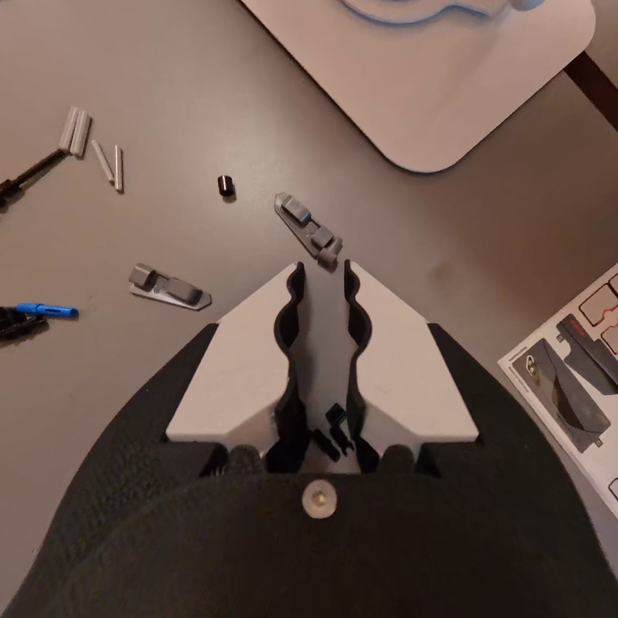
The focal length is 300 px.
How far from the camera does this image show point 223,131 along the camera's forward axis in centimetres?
15.9

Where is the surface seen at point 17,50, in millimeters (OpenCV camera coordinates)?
(-155, -139, 159)

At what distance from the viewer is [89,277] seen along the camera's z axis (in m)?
0.154

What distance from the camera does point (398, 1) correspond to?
156 mm

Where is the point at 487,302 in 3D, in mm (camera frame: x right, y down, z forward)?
(97, -5, 156)

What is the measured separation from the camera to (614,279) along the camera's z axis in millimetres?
157

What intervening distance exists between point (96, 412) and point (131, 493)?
0.117 meters

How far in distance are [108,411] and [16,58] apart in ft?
0.628

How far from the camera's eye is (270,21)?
0.521ft

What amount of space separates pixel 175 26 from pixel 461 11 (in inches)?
6.55

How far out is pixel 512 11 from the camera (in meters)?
0.162

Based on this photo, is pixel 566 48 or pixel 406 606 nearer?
pixel 406 606

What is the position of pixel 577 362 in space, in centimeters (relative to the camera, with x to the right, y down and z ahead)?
(14.5, 2.8, 15.5)

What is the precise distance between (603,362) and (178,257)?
0.233 m

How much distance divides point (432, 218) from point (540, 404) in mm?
114

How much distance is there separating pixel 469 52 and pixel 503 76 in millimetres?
24

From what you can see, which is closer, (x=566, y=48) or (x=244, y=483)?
(x=244, y=483)

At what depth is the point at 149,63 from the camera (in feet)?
0.526

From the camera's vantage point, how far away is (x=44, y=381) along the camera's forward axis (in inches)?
5.93

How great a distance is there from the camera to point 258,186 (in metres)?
0.158

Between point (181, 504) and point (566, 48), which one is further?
point (566, 48)
